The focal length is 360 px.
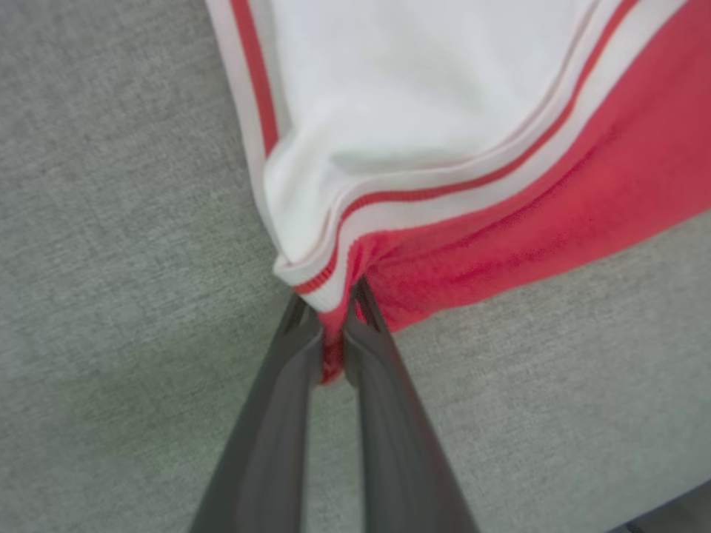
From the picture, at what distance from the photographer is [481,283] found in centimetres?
10.5

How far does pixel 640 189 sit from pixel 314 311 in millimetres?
93

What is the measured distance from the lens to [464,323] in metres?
0.109

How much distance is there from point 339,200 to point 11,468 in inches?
4.92

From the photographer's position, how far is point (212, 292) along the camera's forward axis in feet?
0.302

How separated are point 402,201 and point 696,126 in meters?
0.083

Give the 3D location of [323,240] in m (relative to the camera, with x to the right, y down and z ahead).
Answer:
(-0.007, -0.006, 0.083)

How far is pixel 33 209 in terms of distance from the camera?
0.259ft

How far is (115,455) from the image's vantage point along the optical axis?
0.328ft

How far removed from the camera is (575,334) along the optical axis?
0.117 meters

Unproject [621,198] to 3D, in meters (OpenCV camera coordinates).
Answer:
(0.071, -0.018, 0.101)

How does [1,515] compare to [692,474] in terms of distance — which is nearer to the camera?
[1,515]

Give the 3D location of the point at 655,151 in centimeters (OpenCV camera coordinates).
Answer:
(7.9, -3.0, 9.9)

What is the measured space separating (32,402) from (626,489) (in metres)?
0.212

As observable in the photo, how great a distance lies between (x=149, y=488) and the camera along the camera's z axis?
0.105 meters

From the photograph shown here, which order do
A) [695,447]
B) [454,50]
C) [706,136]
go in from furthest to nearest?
[695,447]
[706,136]
[454,50]

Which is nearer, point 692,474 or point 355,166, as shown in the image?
point 355,166

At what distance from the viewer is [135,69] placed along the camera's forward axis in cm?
7.6

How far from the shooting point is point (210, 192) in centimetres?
8.5

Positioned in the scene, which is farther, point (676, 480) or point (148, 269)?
point (676, 480)

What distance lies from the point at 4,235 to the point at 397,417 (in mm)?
101

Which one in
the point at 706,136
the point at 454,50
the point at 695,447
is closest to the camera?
the point at 454,50

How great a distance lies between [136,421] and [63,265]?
0.160 feet
